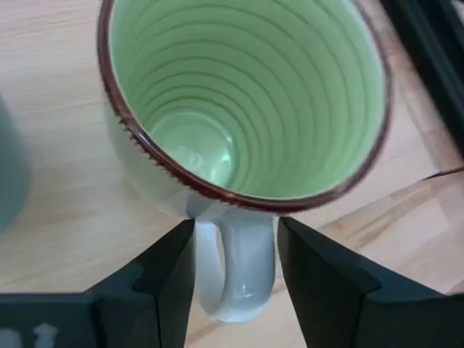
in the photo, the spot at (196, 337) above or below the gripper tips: below
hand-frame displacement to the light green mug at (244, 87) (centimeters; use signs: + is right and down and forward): (0.7, -4.5, 5.7)
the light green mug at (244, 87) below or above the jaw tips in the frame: above
